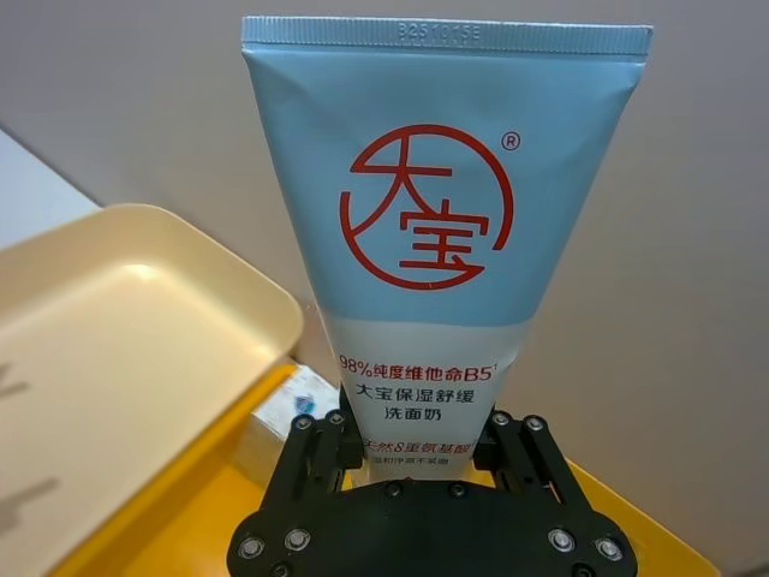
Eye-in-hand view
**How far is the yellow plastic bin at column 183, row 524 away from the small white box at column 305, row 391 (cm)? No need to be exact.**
14 cm.

